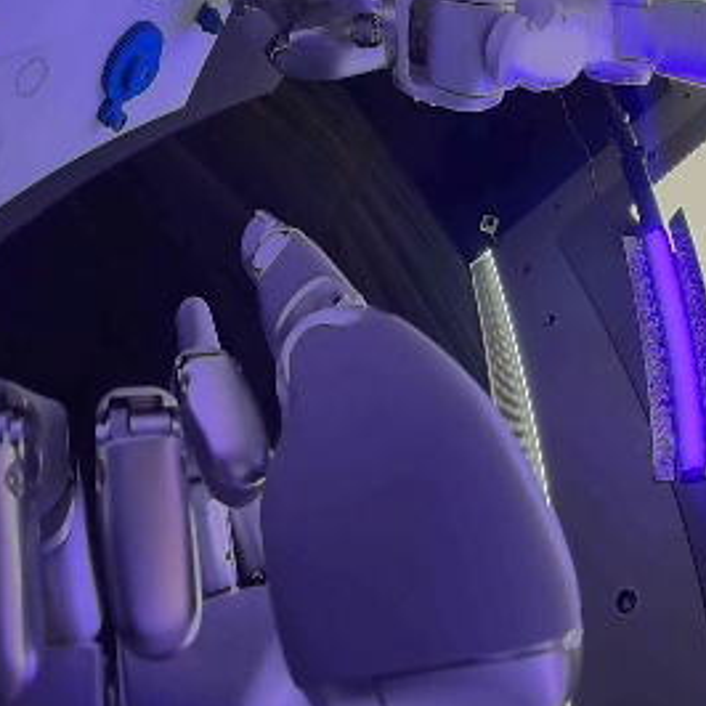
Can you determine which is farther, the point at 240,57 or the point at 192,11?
the point at 240,57

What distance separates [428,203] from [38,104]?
2.93 m

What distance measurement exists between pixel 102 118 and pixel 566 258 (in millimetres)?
2590

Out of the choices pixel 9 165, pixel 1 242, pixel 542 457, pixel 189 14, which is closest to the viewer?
pixel 9 165

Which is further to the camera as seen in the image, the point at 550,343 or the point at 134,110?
the point at 550,343

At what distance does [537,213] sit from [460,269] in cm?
75.8

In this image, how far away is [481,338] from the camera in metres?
2.57

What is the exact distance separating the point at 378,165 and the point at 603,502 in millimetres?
1963

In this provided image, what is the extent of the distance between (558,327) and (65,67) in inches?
90.84

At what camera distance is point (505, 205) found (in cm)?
283.5

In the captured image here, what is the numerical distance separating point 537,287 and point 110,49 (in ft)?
8.41

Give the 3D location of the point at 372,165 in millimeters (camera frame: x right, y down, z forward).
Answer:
(141, -926, 2134)

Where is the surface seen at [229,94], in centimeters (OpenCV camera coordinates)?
(-19.5, -35.1, 52.1)

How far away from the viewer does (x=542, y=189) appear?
2.73 m

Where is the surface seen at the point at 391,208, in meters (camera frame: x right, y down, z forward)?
(0.236, -0.678, 2.063)

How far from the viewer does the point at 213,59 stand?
379 mm

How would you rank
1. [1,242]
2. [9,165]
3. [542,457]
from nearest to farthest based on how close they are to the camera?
[9,165]
[1,242]
[542,457]

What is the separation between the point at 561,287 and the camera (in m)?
2.12

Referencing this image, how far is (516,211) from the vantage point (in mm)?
2851

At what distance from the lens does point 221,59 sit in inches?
15.72

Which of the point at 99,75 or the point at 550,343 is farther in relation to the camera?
the point at 550,343

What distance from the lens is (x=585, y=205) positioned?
228.0cm

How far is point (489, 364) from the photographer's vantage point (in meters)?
2.33
